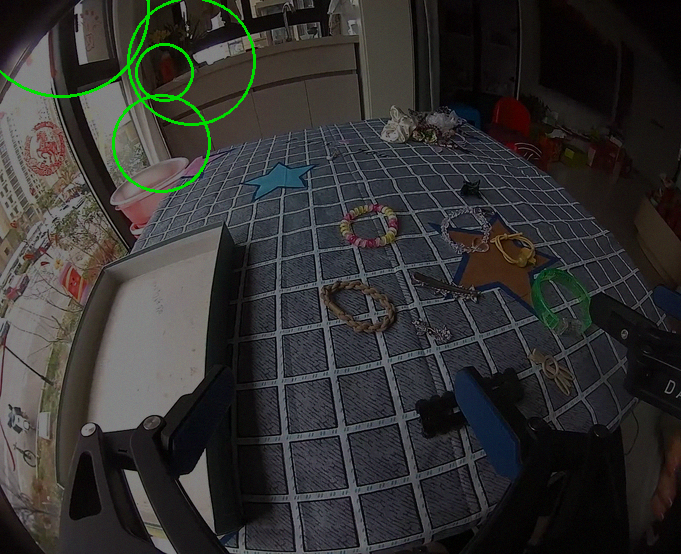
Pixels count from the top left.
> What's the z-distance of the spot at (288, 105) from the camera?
114.1 centimeters or so.
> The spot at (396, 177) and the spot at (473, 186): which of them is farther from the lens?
The spot at (396, 177) is further away.
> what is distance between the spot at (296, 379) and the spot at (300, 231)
I get 17.1 centimeters.
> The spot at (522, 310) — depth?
19.8 centimeters, roughly.
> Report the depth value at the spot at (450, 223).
Its depth is about 27.8 centimeters.
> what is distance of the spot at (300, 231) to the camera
Roughly 29.1 centimeters from the viewpoint.
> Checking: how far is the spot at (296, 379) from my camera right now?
It's 18.3 centimeters away.
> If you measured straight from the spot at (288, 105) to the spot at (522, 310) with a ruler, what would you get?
Estimated: 146.4 centimeters.
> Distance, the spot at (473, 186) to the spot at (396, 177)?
About 11.2 centimeters apart.
